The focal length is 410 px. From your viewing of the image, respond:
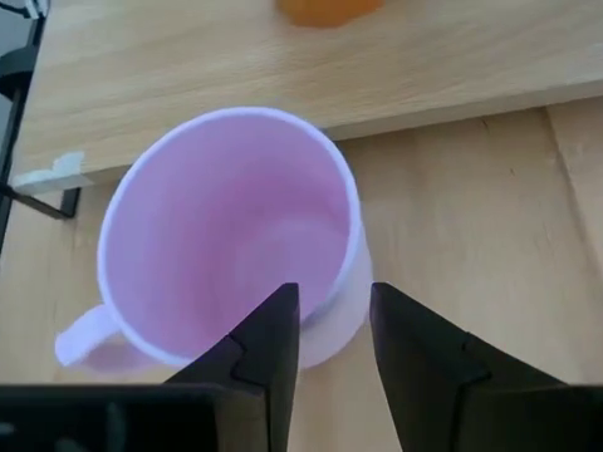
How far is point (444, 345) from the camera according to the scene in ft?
0.232

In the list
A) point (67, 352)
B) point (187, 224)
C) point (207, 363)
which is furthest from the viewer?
point (187, 224)

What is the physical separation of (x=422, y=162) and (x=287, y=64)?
0.283 ft

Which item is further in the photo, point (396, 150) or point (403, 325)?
point (396, 150)

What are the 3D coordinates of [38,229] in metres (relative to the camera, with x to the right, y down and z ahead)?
(-0.171, 0.002, 0.263)

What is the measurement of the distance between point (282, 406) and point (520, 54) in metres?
0.178

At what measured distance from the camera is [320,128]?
0.188m

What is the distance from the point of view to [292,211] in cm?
19.3

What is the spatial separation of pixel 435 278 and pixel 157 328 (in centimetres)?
12.6

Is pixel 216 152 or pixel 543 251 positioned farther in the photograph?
pixel 543 251

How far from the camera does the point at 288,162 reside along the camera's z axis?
15.9cm

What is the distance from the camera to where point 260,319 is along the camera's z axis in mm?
81

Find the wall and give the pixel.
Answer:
[346, 271]

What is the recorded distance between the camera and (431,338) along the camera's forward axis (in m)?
0.074

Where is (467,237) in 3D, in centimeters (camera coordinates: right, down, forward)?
(8.0, 0.6, 19.7)

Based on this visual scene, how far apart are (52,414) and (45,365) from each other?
235 millimetres

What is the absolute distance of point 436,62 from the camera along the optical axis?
18.5 cm

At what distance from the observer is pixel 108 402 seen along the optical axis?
0.035m
